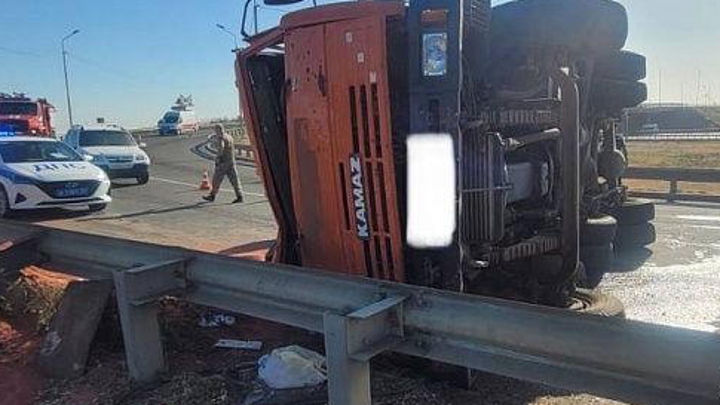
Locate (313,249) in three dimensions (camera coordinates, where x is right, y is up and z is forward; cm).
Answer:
(-31, -32, 438)

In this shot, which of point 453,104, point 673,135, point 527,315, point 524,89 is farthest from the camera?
point 673,135

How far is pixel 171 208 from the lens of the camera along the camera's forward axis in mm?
14314

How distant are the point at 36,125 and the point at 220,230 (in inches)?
848

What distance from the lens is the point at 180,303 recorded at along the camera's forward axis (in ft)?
17.9

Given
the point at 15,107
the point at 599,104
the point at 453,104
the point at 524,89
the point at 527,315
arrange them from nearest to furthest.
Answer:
the point at 527,315 → the point at 453,104 → the point at 524,89 → the point at 599,104 → the point at 15,107

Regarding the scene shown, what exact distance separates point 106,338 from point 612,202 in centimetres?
476

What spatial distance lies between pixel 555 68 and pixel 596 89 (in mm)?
1611

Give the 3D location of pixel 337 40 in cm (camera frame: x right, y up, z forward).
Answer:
(-13, 101, 389)

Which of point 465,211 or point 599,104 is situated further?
point 599,104

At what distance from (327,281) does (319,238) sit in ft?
2.95

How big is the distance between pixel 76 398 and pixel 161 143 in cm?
4278

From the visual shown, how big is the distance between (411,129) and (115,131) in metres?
18.4

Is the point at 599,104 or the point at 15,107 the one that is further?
the point at 15,107

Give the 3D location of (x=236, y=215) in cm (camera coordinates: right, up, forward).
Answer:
(-248, -25, 1304)

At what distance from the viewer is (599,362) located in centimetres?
240

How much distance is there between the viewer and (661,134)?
6190 cm

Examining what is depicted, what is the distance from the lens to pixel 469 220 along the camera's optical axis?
3.93m

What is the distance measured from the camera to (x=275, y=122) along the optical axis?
189 inches

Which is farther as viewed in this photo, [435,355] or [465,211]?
[465,211]

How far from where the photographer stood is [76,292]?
474 cm

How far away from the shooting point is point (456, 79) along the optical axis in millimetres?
3588

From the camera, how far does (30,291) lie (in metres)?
5.62
